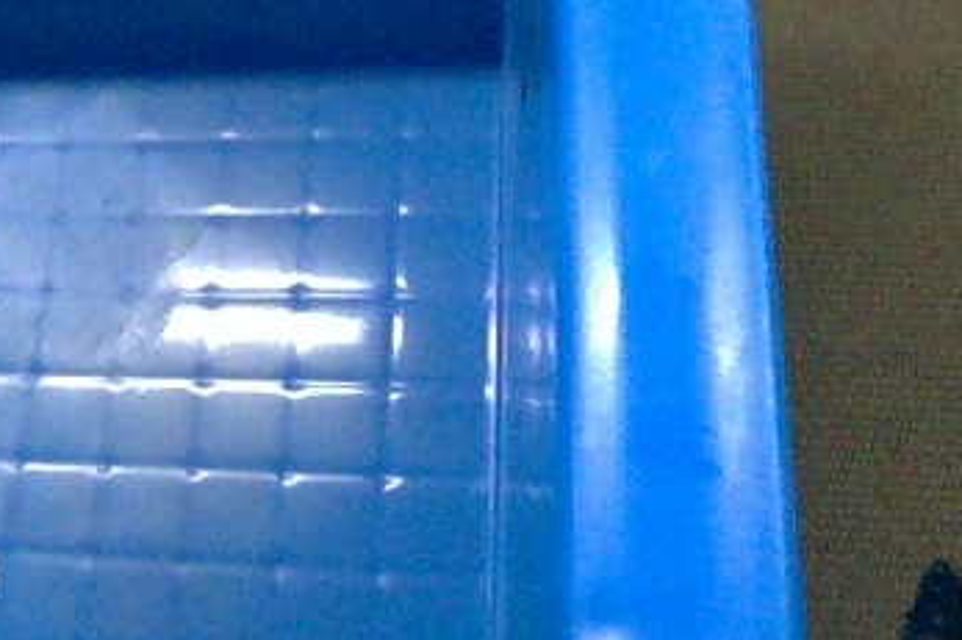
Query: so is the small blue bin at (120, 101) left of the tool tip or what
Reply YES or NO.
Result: YES.
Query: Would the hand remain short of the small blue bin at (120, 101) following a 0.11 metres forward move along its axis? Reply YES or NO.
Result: YES.
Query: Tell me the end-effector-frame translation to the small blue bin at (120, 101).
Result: Left 0.062 metres, down 0.025 metres, forward 0.193 metres.
